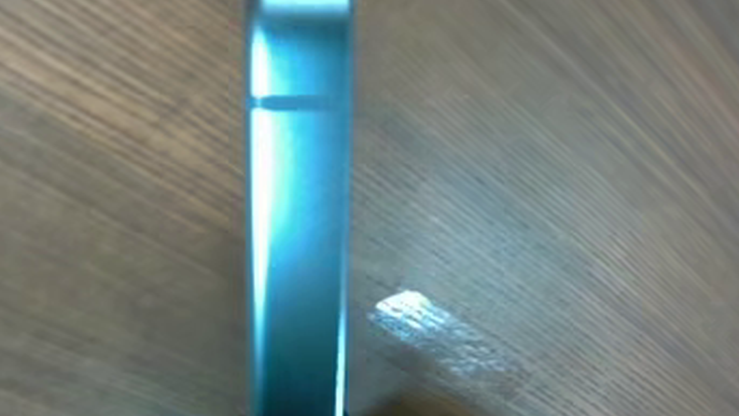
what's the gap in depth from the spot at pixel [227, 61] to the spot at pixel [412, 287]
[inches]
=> 2.3
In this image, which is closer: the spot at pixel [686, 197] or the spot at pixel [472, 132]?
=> spot at pixel [472, 132]
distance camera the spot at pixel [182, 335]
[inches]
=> 8.8
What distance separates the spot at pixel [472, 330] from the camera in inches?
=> 10.9
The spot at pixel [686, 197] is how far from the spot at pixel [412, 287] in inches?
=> 5.0
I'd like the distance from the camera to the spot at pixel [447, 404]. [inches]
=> 11.2
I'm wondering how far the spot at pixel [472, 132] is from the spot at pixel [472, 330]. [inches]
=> 3.2
